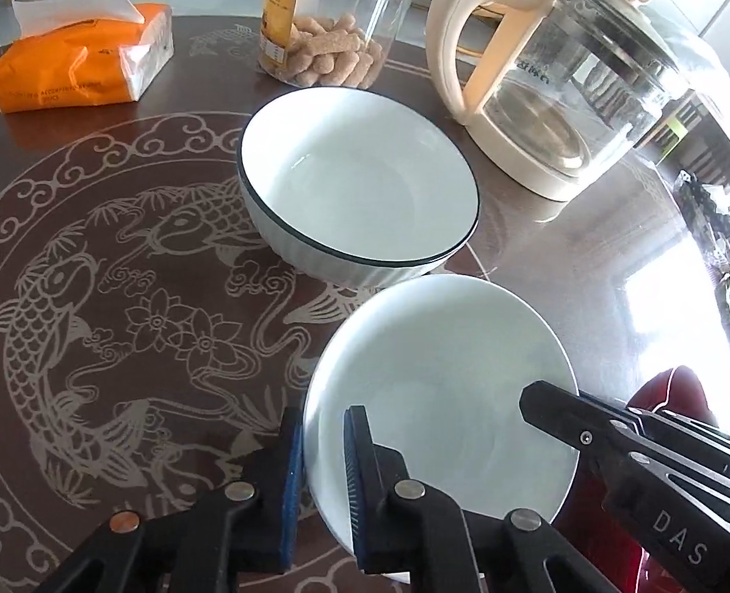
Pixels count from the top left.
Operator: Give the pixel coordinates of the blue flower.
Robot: I don't see any blue flower in this image.
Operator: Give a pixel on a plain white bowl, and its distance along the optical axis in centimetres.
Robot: <440, 391>, 16.2 centimetres
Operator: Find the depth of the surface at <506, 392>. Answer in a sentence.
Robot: The depth is 15.5 centimetres.
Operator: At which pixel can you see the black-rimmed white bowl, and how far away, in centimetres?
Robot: <361, 184>, 19.1 centimetres
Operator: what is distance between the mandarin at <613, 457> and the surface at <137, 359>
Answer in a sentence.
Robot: I don't see the mandarin anywhere in the frame.
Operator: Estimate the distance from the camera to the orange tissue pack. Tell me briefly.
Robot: Estimated at 17.1 centimetres.
